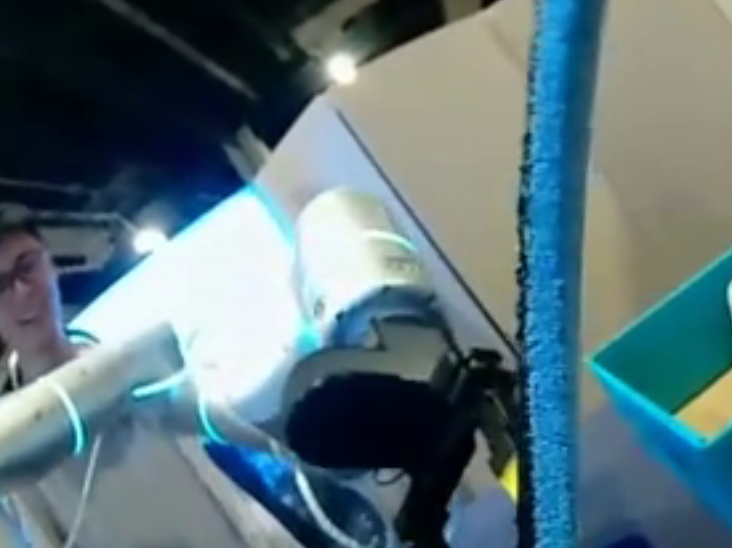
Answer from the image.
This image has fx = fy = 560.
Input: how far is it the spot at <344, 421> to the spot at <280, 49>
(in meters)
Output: 5.74 metres
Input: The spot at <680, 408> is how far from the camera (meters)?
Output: 0.64 metres
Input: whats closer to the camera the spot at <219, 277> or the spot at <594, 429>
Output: The spot at <594, 429>
